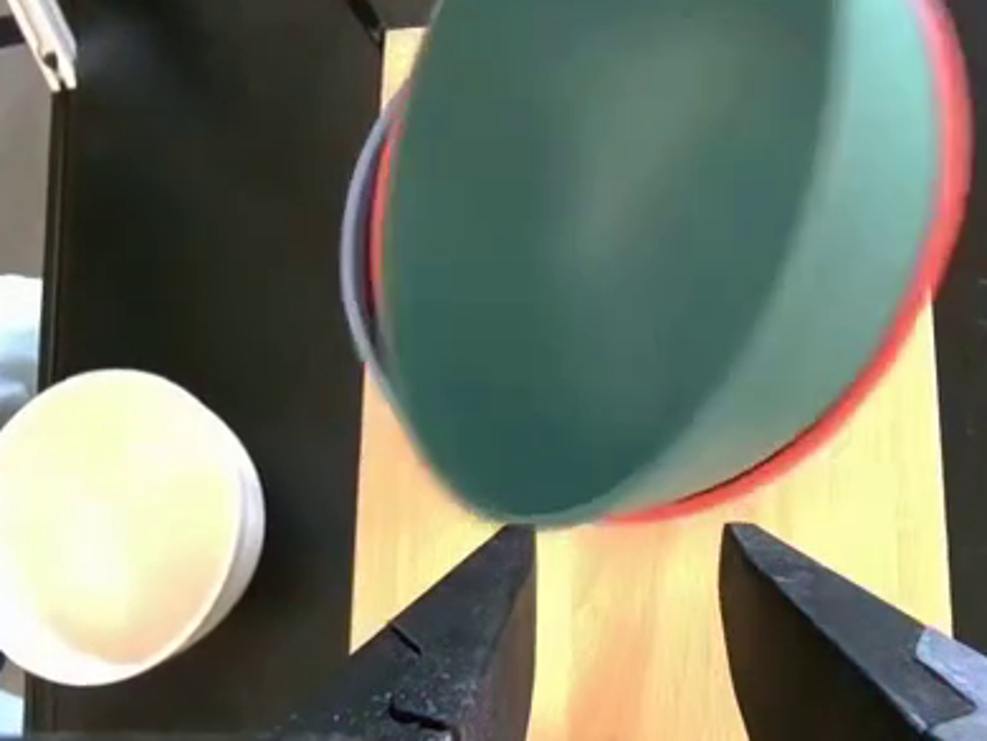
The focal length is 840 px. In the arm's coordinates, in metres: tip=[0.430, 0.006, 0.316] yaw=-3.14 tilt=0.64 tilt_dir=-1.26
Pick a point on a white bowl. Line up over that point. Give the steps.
White bowl: pixel (112, 504)
Going straight down, the gripper lands at: (730, 629)
Gap right in the picture ≈ -0.325 m
Gap up in the picture ≈ 0.064 m
Picture right, in the arm's axes = (cos(yaw), sin(yaw)) = (cos(-3.14), sin(-3.14)) = (-1.000, -0.002)
Picture up, in the arm's axes = (-sin(yaw), cos(yaw)) = (0.002, -1.000)
Move = gap right × picture right + gap up × picture up = -0.325 × (-1.000, -0.002) + 0.064 × (0.002, -1.000) = (0.325, -0.063) m
Target = tip + move = (0.430, 0.006) + (0.325, -0.063) = (0.755, -0.057) m
Distance to move = √(0.325² + (-0.063)²) = 0.331 m
Lined up before the move (within 0.02 m)? 0.331 ≥ 0.02, so no
